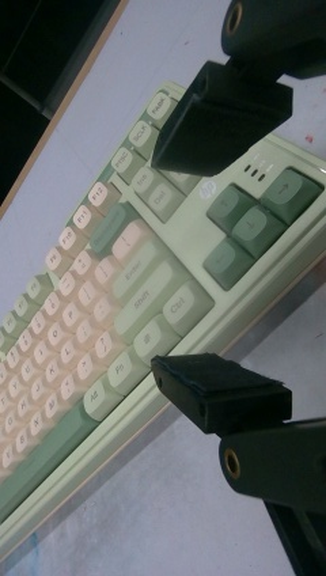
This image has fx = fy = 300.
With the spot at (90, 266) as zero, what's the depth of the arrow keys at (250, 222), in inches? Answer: -2.4
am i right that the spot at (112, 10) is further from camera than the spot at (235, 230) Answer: Yes.
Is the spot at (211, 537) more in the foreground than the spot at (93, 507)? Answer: Yes.
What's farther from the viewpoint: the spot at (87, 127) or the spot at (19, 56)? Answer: spot at (19, 56)
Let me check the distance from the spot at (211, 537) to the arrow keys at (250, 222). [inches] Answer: 5.5
